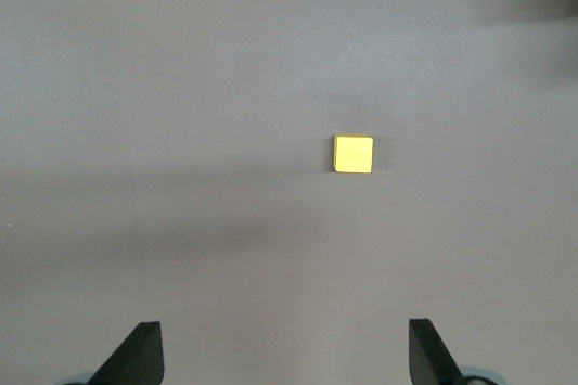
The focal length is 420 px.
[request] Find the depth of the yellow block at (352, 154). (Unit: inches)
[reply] 23.1 in
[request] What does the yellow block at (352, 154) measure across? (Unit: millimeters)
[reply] 53 mm
